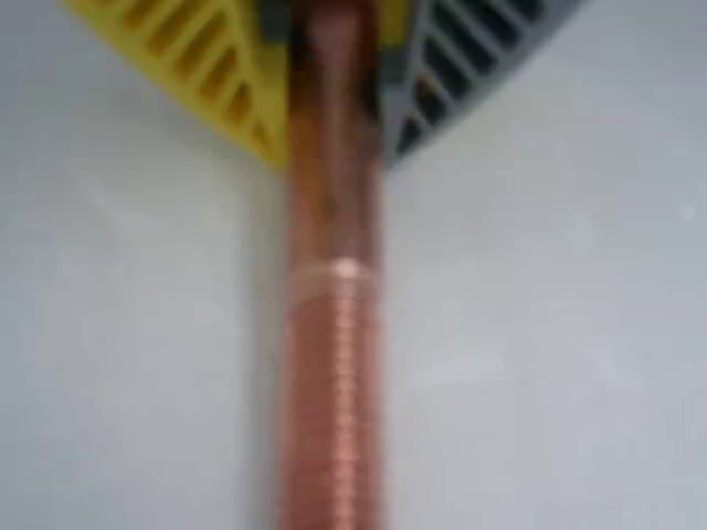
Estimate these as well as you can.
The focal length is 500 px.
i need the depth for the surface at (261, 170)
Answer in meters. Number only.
0.117
